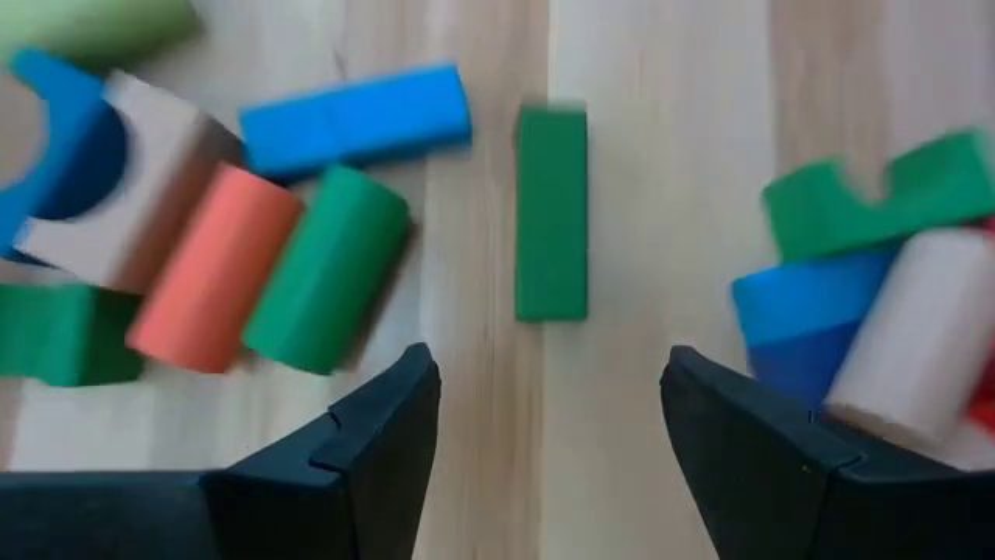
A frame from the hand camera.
Which side of the long green block near 344,249 would I tap, right or left as seen in the image, to move it closer to the green bar near 551,273?
a) left
b) right
a
From the camera's view, is the claim 'the long green block near 344,249 is not left of the green bar near 551,273' mistaken?
a) no
b) yes
b
